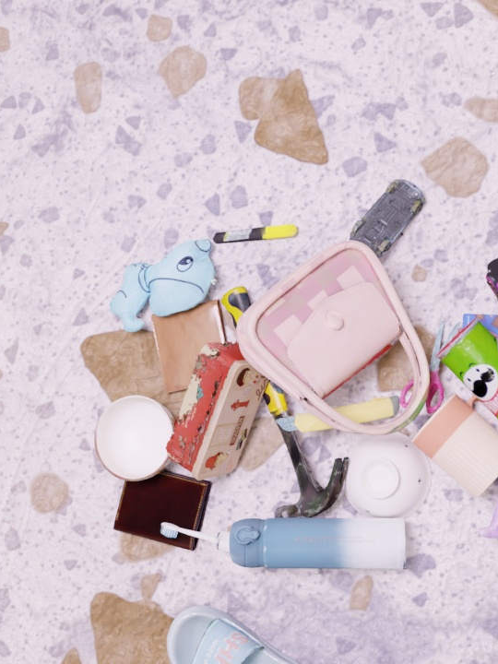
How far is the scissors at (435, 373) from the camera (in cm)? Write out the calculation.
Edges: (445, 323), (399, 406)
Physical size across the line of sight ≈ 12.1 cm
Size in the image = sqrt((445 - 399)^2 + (406 - 323)^2) = 95 px
Focal length ≈ 850 px
Depth = focal length * physical size / size in the image = 850 * 12.1 / 95 = 108.3 cm
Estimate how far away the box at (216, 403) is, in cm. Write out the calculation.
Edges: (237, 344), (191, 475)
Physical size across the line of sight ≈ 18.0 cm
Size in the image = sqrt((237 - 191)^2 + (475 - 344)^2) = 139 px
Depth = focal length * physical size / size in the image = 850 * 18.0 / 139 = 110.1 cm
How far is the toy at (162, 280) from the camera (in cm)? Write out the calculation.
Edges: (110, 307), (213, 264)
Physical size across the line of sight ≈ 15.6 cm
Size in the image = sqrt((213 - 110)^2 + (307 - 264)^2) = 112 px
Depth = focal length * physical size / size in the image = 850 * 15.6 / 112 = 118.4 cm
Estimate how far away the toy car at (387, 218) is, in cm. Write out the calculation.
Edges: (414, 184), (365, 244)
Physical size across the line of sight ≈ 10.4 cm
Size in the image = sqrt((414 - 365)^2 + (244 - 184)^2) = 77 px
Depth = focal length * physical size / size in the image = 850 * 10.4 / 77 = 114.8 cm
